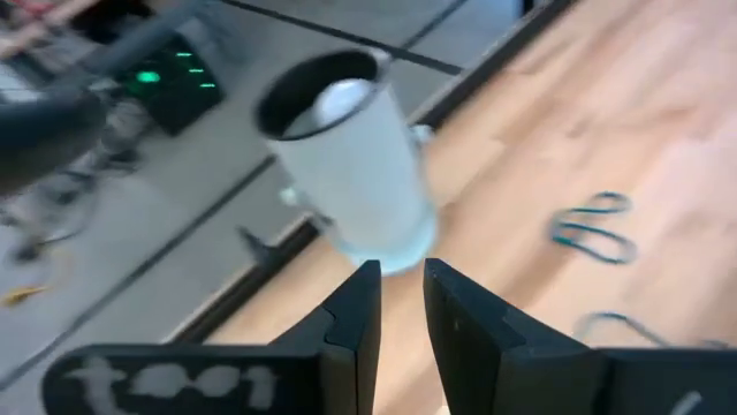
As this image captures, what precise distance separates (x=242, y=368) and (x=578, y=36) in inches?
24.11

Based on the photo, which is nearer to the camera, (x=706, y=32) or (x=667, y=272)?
(x=667, y=272)

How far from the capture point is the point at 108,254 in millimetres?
2035

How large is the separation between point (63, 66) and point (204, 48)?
0.957 metres

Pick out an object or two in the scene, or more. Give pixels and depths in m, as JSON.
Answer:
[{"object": "white cup", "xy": [357, 173], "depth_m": 0.274}]

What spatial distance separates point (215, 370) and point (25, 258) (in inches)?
122.02

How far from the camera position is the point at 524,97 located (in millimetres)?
472

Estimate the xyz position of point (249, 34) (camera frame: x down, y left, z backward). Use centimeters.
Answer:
(-150.4, 103.3, -314.6)

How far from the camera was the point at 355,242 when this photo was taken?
354 millimetres

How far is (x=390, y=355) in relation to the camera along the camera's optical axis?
0.335 metres

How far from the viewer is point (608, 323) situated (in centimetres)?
29.3

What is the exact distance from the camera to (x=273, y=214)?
1782mm

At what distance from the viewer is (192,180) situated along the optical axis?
7.185 ft

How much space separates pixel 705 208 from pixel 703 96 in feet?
0.482

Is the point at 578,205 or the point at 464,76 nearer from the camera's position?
the point at 578,205

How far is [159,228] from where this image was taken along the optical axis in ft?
6.618

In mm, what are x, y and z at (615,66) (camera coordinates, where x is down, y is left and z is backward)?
(-178, -300, -453)

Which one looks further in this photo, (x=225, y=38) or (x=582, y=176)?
(x=225, y=38)
